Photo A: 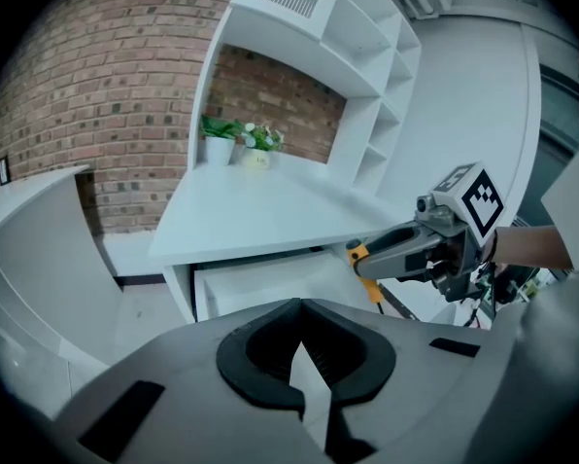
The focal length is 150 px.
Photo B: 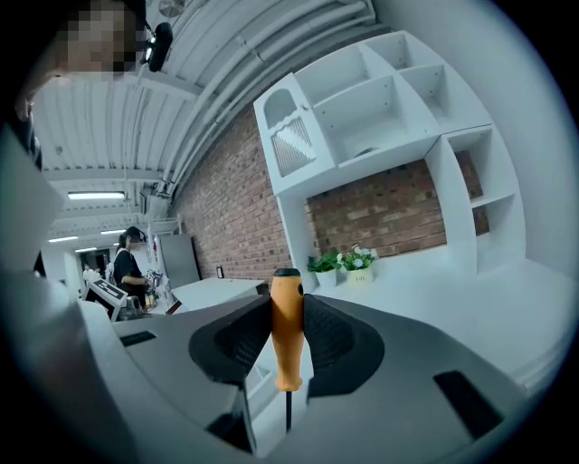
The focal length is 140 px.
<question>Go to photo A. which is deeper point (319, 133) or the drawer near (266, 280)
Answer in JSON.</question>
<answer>{"answer": "point (319, 133)"}</answer>
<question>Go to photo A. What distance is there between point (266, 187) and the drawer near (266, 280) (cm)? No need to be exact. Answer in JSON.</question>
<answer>{"answer_cm": 24}</answer>
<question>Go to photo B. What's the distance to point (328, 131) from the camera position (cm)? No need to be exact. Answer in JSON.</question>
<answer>{"answer_cm": 67}</answer>
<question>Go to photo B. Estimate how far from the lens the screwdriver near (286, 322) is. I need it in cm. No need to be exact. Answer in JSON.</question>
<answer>{"answer_cm": 9}</answer>
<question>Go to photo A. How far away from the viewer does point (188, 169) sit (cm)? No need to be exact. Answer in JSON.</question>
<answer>{"answer_cm": 36}</answer>
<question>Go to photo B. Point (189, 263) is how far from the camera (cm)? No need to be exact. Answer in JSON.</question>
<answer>{"answer_cm": 186}</answer>
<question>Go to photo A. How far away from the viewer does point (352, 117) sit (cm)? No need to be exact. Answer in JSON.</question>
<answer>{"answer_cm": 63}</answer>
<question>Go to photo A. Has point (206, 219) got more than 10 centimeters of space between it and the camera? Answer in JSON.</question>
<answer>{"answer": true}</answer>
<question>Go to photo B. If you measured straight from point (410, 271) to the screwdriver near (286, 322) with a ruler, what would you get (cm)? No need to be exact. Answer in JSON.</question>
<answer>{"answer_cm": 72}</answer>
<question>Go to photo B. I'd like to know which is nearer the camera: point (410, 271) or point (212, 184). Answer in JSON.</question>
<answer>{"answer": "point (410, 271)"}</answer>
